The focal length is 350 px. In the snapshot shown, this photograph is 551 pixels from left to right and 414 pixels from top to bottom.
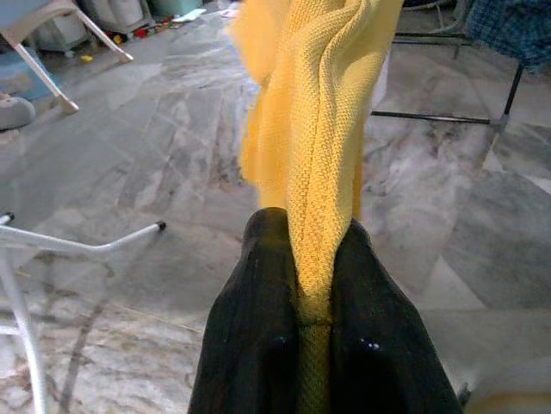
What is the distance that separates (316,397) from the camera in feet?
0.203

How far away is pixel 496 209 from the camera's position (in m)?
1.053

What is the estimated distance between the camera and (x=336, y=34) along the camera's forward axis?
9.0 cm

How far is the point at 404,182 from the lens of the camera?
45.41 inches

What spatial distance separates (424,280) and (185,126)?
1.050 metres

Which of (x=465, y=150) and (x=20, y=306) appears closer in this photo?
(x=20, y=306)

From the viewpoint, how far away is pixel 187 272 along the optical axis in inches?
37.37

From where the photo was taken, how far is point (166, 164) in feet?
4.130

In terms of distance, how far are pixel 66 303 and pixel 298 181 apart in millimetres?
1044

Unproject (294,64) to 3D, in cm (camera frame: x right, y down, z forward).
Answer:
(0.4, -3.7, 9.1)

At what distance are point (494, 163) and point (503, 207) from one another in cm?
20.3

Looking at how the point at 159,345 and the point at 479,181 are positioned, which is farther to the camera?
the point at 479,181

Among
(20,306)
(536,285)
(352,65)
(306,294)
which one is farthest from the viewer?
(536,285)

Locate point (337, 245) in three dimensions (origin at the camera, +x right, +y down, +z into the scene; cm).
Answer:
(1.1, 0.8, 6.8)

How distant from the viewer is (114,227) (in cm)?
106.7

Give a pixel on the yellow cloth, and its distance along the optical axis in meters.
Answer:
[323, 172], 0.072 meters

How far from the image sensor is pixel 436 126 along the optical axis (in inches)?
52.39

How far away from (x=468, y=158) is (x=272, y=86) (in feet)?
4.248
